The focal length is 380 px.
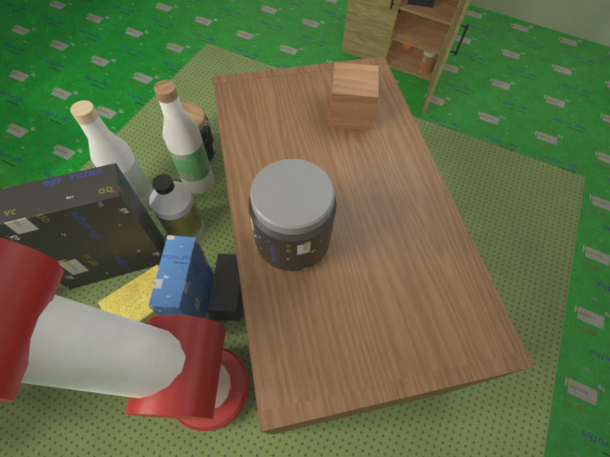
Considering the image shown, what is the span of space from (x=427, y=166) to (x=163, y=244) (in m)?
0.466

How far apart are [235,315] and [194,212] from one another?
0.618 ft

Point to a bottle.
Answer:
(111, 149)

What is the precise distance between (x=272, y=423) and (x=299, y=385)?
3.9 cm

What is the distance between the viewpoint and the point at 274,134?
19.88 inches

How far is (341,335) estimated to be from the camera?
37.6 cm

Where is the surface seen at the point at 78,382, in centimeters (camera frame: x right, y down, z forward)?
(-17.8, 12.2, 29.6)

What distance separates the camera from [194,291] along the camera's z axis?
1.692ft

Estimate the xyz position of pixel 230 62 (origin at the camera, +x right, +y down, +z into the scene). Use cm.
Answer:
(-18.4, -41.0, 92.9)

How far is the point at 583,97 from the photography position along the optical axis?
204.4 cm

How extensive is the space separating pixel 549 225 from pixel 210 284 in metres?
0.640

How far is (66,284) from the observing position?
617mm

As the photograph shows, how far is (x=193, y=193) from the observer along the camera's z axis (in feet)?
2.411

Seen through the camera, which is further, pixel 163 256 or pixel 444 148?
pixel 444 148

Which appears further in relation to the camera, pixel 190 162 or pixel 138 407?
pixel 190 162

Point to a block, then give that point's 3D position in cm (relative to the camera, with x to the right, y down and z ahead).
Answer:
(226, 289), at (-12.3, 9.6, 58.6)

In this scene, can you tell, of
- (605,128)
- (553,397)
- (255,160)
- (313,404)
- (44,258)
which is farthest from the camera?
(605,128)

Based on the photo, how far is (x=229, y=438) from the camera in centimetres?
53.4

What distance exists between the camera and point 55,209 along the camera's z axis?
468 millimetres
